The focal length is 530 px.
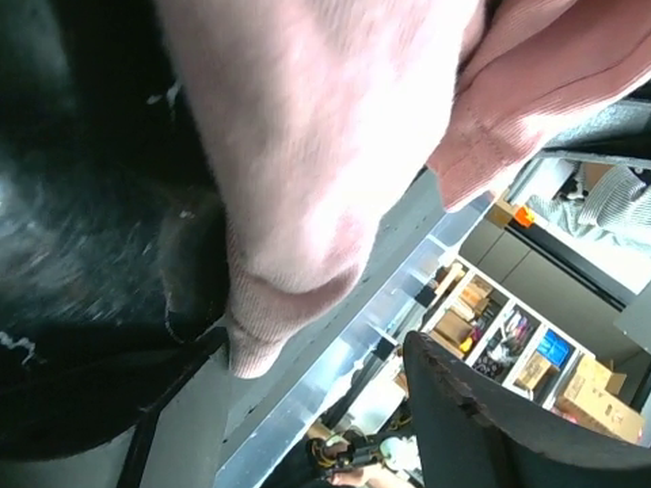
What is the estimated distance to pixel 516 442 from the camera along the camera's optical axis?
0.234 feet

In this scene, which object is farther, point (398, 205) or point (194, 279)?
point (398, 205)

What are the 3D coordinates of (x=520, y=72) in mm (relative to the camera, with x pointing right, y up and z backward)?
(41, 36, -112)

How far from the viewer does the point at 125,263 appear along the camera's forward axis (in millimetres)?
81

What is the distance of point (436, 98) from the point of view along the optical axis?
82 millimetres

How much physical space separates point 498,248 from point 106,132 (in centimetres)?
504.6

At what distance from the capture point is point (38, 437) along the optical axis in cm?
6.9

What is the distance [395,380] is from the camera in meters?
1.019

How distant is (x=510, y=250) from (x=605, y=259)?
78.8cm

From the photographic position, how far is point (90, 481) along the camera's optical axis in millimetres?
60

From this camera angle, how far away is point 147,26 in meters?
0.056

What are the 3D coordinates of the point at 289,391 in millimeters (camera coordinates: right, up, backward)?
(-20, -81, -288)

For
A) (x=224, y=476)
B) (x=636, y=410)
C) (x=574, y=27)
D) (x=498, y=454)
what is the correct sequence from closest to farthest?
1. (x=498, y=454)
2. (x=574, y=27)
3. (x=224, y=476)
4. (x=636, y=410)

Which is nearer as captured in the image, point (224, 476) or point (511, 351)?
point (224, 476)

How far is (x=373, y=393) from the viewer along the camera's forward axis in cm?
99.3

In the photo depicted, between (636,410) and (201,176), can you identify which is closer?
(201,176)

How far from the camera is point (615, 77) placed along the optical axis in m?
0.104

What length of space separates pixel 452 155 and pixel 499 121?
0.59 inches

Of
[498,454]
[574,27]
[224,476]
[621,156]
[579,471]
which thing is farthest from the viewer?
[224,476]

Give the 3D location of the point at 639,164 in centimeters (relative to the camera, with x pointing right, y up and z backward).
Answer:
(11.9, 3.0, -20.1)

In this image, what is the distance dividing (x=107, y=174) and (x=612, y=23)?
0.094 m

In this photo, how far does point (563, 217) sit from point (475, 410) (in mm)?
1634
